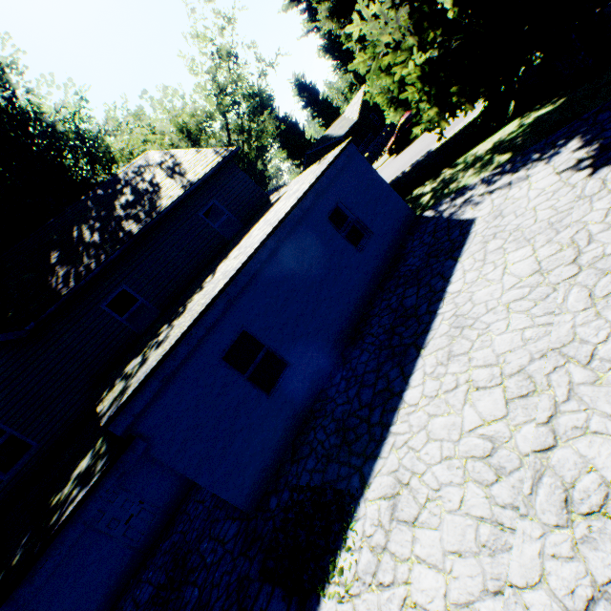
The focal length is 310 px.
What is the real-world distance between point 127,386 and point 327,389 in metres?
4.36

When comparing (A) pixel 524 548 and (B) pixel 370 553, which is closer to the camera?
(A) pixel 524 548

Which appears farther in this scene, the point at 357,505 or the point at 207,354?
the point at 207,354

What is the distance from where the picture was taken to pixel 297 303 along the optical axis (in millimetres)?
7898

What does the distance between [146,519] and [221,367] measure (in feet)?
22.4

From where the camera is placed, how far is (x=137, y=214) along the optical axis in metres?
11.9

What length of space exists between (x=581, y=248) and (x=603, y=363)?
2033mm

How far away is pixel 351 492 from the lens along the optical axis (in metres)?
4.68

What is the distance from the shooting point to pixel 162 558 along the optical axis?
27.0ft

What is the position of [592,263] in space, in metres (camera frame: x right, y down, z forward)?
(3.84, -0.56, 4.09)

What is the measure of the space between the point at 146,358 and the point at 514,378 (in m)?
6.99

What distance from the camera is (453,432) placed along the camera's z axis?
4.00m

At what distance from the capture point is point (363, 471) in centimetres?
478

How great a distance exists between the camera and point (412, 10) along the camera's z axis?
24.2ft

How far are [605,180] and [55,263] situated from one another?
1537 cm

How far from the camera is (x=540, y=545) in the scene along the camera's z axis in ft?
8.68

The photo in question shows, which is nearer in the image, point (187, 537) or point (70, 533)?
point (70, 533)

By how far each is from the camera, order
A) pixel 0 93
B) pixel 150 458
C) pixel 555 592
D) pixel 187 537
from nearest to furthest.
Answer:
pixel 555 592 < pixel 187 537 < pixel 150 458 < pixel 0 93

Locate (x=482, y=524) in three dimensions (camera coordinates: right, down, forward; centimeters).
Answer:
(178, 220, 307)

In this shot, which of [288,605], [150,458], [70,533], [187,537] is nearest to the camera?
[288,605]

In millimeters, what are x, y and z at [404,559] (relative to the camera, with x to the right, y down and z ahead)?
(1109, 2856, 3430)

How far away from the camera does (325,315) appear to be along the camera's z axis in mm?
8203

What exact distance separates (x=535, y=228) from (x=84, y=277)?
12131 mm
